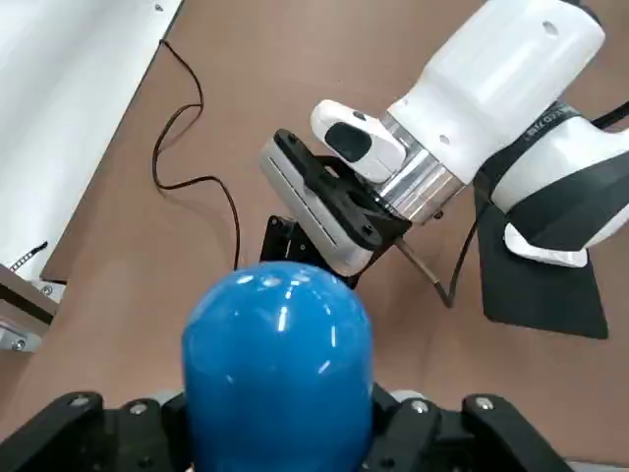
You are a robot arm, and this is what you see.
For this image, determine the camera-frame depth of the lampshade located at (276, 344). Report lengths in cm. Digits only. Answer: 9.0
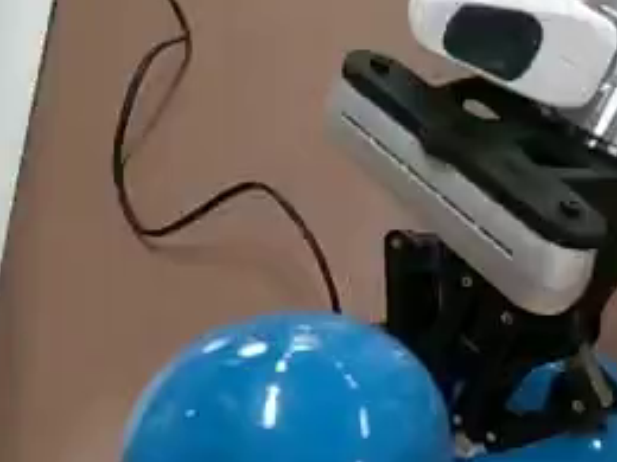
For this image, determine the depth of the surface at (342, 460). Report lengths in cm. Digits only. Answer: 12.8
